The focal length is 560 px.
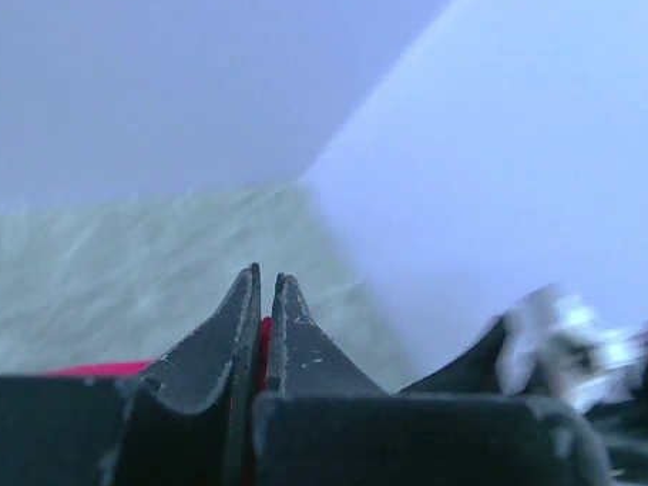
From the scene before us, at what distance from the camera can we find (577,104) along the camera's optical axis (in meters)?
0.705

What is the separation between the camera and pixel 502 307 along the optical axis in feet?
2.673

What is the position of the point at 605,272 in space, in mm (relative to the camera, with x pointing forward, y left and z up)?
(717, -353, -37)

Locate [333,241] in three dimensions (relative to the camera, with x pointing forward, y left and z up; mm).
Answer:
(976, -16, 3)

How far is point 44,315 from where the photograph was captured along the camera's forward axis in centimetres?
60.1

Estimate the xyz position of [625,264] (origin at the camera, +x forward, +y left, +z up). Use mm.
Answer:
(701, -370, -26)

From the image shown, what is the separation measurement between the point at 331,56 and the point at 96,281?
1.394 ft

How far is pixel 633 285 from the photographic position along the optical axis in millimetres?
699

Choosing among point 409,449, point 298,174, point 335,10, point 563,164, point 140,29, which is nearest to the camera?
point 409,449

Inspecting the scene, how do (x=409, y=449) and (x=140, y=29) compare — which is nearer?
(x=409, y=449)

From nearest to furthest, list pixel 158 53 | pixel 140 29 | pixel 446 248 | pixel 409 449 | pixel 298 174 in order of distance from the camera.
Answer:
pixel 409 449, pixel 140 29, pixel 158 53, pixel 446 248, pixel 298 174

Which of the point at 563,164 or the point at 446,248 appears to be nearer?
the point at 563,164

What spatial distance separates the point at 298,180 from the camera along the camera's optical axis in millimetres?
1016

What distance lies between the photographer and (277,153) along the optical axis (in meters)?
0.897

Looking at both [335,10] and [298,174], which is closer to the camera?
[335,10]

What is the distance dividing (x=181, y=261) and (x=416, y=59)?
0.458 meters

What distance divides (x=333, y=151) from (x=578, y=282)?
0.441 metres

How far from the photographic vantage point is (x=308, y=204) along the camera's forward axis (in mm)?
992

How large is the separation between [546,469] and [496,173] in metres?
0.798

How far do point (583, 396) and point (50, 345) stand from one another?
1.667 ft

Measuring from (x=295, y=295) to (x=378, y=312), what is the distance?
0.823 meters

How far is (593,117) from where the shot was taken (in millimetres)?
695

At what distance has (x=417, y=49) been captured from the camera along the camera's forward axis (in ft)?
2.731
